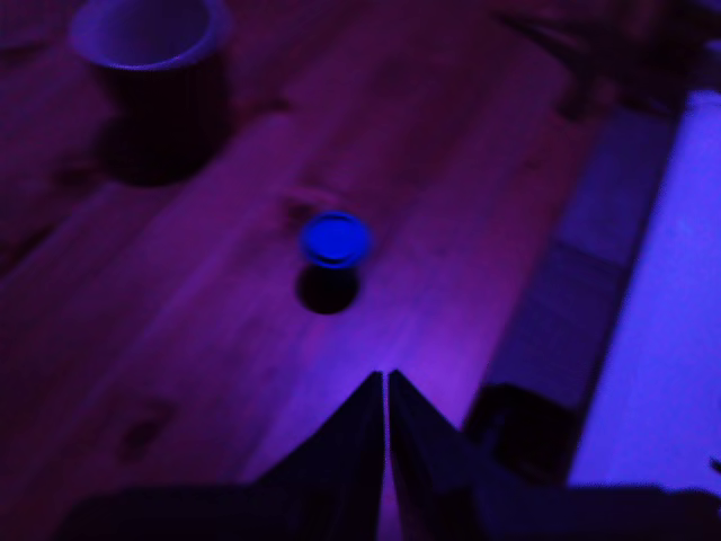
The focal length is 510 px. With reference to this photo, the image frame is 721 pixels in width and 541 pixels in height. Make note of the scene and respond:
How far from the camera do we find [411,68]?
411 millimetres

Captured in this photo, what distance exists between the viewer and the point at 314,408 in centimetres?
27.0

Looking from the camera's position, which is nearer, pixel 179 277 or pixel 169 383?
pixel 169 383

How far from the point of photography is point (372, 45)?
0.42m

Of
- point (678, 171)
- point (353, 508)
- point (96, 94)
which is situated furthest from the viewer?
point (96, 94)

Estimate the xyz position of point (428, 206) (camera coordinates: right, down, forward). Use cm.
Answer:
(4.4, -4.6, 34.1)

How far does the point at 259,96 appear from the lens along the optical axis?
38.7cm

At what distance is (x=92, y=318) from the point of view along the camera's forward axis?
29.0 cm

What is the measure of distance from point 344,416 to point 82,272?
26.2cm

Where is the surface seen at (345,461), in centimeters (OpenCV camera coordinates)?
(-0.3, 3.1, 8.3)

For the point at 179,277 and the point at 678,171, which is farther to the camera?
the point at 678,171

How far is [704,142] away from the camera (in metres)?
0.37

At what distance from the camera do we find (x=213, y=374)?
277mm

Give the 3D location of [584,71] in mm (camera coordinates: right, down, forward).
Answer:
(180, -166, 417)

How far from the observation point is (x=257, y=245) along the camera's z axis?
320 mm

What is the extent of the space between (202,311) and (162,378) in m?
0.04

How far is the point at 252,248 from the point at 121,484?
5.74 inches

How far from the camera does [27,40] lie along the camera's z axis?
407 mm

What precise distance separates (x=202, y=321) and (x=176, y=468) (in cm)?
7.9

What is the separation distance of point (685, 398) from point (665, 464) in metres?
0.04

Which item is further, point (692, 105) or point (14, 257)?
point (692, 105)

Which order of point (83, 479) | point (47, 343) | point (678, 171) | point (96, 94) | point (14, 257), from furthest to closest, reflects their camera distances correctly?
1. point (96, 94)
2. point (678, 171)
3. point (14, 257)
4. point (47, 343)
5. point (83, 479)

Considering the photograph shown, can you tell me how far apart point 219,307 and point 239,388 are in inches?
2.02
